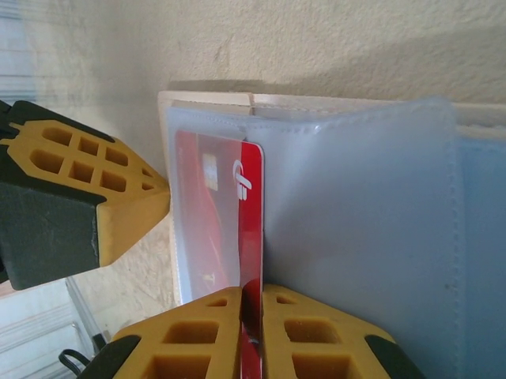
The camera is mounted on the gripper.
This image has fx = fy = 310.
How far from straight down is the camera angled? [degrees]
49
